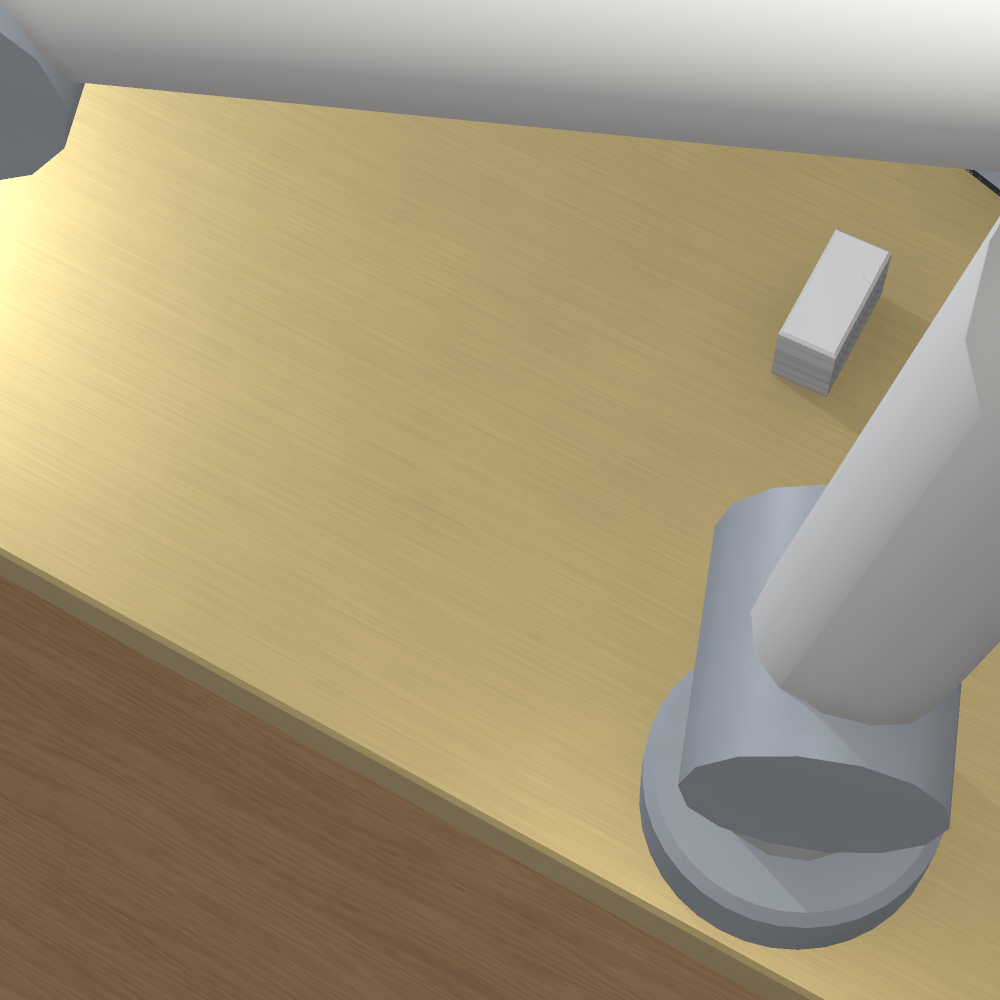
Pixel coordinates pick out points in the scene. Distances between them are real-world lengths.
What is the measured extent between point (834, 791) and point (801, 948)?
0.14m

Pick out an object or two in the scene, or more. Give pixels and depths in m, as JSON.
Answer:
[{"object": "block", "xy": [830, 313], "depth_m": 0.839}]

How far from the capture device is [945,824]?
64.7cm

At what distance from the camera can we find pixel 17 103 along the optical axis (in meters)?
0.54

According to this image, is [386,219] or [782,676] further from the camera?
[386,219]

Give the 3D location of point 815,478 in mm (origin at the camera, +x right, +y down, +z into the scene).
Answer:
(120, -8, 843)

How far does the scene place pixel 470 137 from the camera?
36.12 inches

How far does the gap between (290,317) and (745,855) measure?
289 millimetres

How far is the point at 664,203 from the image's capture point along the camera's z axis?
2.956 ft

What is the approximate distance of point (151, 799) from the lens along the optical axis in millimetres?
1563

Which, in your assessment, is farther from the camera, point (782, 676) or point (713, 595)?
point (713, 595)

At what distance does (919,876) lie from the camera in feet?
2.43

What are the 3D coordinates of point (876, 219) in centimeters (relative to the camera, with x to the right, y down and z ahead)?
(15.3, -11.4, 89.6)

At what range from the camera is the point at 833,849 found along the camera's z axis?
0.68m

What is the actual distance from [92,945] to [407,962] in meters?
0.22

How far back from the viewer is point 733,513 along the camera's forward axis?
2.219 ft

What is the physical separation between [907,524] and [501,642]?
0.31m

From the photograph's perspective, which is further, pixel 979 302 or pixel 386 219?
pixel 386 219
